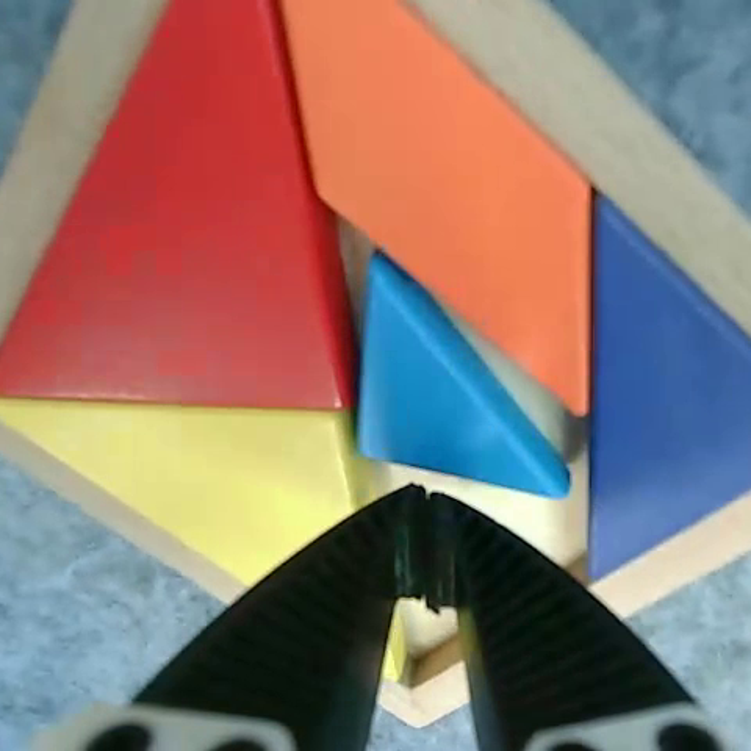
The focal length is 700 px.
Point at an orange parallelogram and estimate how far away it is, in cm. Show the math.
Pixel: (443, 174)
Edge pixels: (388, 254), (522, 116)
Size in pixels = sqrt((522 - 388)**2 + (254 - 116)**2) = 192 px
Real size ~ 2.5 cm
Depth = focal length * real size / size in pixels = 700 * 2.5 / 192 = 9.1 cm
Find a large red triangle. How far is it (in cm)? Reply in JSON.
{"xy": [193, 235], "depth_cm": 9.9}
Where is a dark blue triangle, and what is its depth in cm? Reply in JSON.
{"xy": [676, 393], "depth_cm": 10.1}
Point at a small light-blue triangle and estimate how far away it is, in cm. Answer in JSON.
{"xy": [443, 407], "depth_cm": 10.8}
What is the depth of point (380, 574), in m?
0.102
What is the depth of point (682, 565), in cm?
11.9
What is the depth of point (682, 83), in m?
0.087
